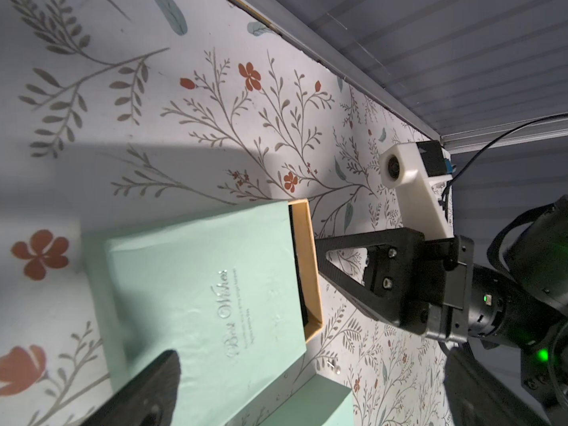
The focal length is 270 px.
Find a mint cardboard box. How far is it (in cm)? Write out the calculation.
Location: (195, 281)
Opposite edges: (193, 215), (231, 418)
Apparent span = √((231 − 193)² + (418 − 215)²) = 207 px
True span ≈ 9.1 cm
Depth = focal length × true span / apparent span = 270 × 9.1 / 207 = 11.9 cm
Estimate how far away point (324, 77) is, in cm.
25.7
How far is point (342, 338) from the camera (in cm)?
26.7
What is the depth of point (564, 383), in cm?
18.1
